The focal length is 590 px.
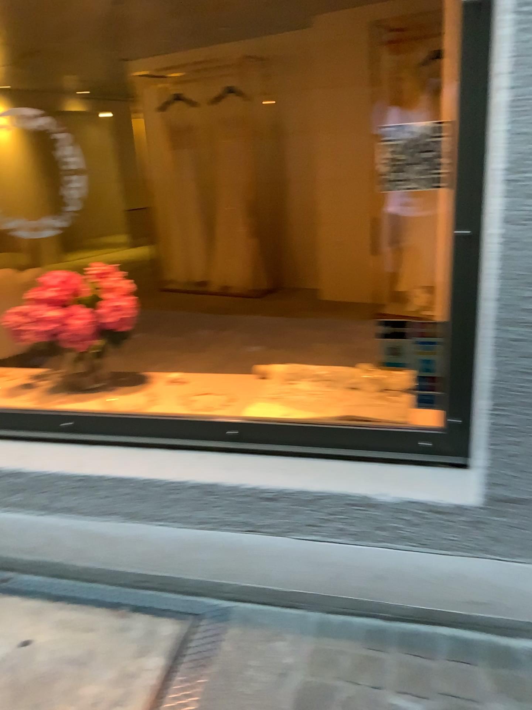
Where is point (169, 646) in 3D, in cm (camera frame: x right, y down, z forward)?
(-25, 77, 152)

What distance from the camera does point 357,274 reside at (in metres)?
4.34

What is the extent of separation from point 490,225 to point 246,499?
2.97ft

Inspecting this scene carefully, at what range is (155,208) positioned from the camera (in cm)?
464

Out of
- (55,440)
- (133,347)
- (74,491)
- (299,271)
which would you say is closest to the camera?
(74,491)

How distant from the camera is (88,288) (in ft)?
6.51

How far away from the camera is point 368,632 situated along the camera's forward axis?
1525 millimetres

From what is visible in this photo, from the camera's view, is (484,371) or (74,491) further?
(74,491)

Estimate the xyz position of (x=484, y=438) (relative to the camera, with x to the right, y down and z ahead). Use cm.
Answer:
(51, 21, 136)

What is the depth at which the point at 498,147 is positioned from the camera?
119 cm

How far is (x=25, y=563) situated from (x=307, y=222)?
3.11 metres

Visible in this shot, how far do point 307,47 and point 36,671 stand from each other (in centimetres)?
386

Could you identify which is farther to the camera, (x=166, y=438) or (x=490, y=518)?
(x=166, y=438)

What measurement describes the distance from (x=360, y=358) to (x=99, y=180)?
8.50ft

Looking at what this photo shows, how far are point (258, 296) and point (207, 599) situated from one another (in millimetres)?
3091

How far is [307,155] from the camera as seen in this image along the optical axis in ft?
13.6

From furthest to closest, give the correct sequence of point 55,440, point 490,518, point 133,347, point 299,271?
1. point 299,271
2. point 133,347
3. point 55,440
4. point 490,518

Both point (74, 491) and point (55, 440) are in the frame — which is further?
point (55, 440)

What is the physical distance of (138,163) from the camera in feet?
15.0

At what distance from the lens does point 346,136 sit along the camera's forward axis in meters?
4.08

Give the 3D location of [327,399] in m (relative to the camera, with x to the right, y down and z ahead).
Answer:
(0.19, 0.16, 1.82)

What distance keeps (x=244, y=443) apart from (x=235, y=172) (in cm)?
306

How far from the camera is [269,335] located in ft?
13.5
